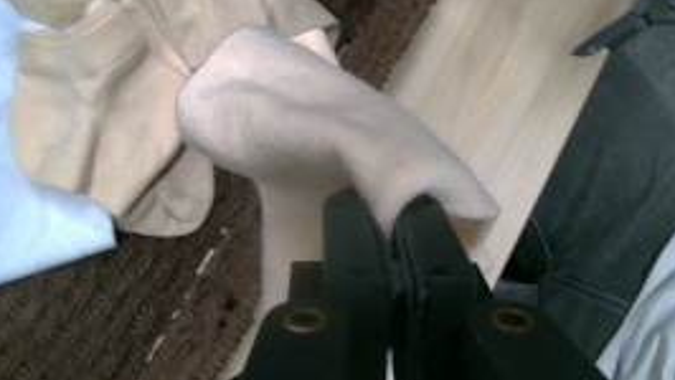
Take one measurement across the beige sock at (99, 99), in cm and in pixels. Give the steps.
Real size: about 10.6 cm
Edges: (81, 22), (130, 231)
Size in pixels = sqrt((130 - 81)^2 + (231 - 22)^2) = 215 px
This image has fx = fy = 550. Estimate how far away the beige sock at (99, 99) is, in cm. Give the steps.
Distance from the camera = focal length * real size / size in pixels = 550 * 10.6 / 215 = 27.1 cm
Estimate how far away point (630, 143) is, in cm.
47.1
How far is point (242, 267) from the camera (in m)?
0.242
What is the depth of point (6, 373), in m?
0.276
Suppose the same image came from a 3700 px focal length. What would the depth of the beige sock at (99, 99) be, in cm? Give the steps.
Distance from the camera = focal length * real size / size in pixels = 3700 * 10.6 / 215 = 182.4 cm
